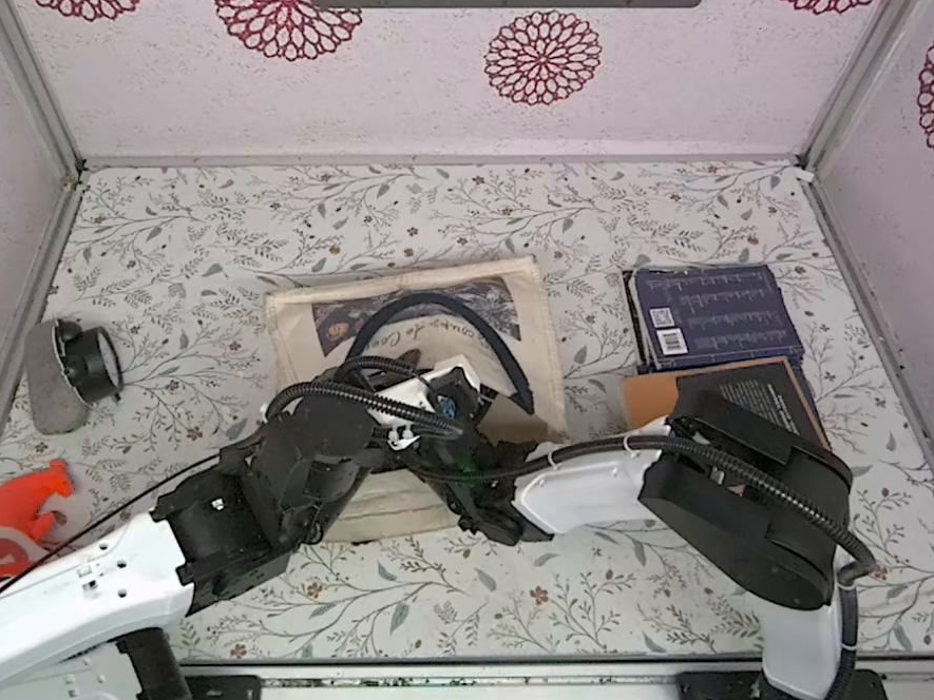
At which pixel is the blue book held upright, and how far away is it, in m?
(678, 312), 0.996 m
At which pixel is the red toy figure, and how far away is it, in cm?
(5, 532), 79.5 cm
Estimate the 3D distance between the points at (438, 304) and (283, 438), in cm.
32.3
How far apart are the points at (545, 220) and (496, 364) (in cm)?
43.6
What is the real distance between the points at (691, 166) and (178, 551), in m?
0.99
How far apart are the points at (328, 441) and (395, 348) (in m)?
0.24
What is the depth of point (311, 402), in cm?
55.2
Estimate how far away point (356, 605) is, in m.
0.82
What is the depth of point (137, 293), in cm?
107.9
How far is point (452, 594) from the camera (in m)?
0.83
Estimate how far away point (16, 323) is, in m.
1.11
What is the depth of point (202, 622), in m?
0.82
